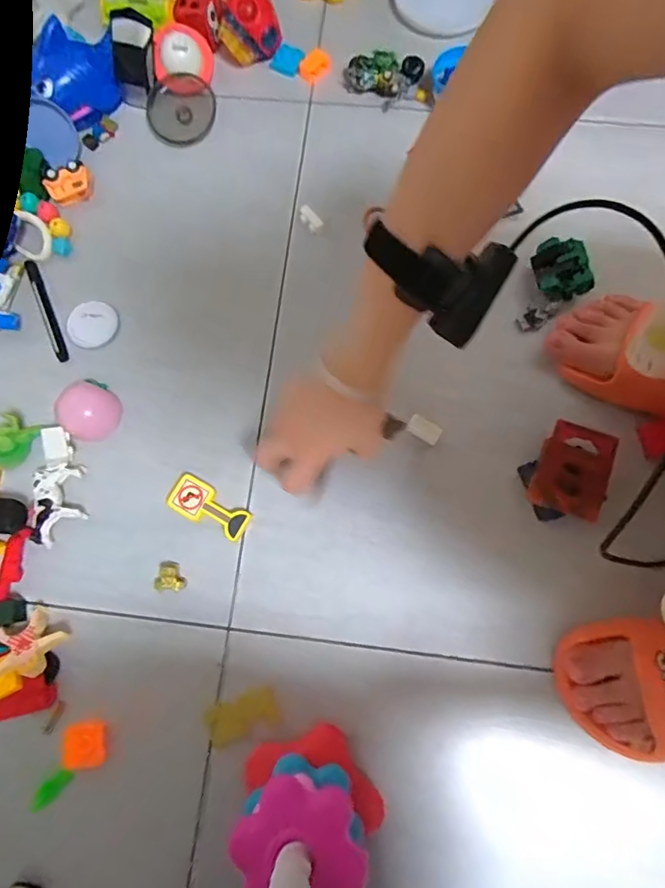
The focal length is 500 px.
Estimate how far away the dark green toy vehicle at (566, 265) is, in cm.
50.8
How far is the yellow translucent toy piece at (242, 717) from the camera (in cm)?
44.1
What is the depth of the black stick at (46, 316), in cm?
54.0
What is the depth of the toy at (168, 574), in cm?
46.8
